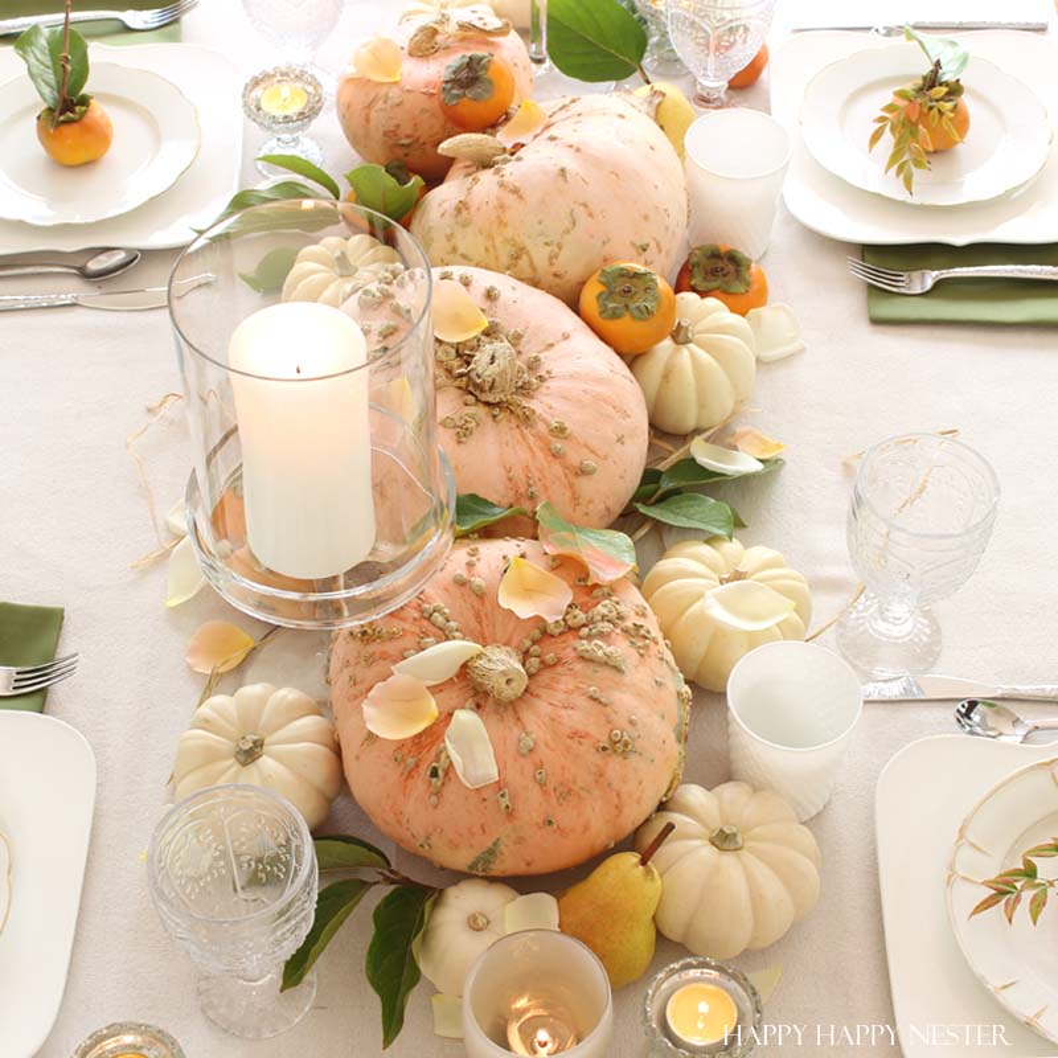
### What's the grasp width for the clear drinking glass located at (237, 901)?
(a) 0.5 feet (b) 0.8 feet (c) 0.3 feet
c

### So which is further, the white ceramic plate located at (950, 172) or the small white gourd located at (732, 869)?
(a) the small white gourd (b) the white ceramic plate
b

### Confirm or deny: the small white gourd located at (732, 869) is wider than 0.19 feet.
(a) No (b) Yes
b

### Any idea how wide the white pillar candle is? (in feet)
0.2 feet

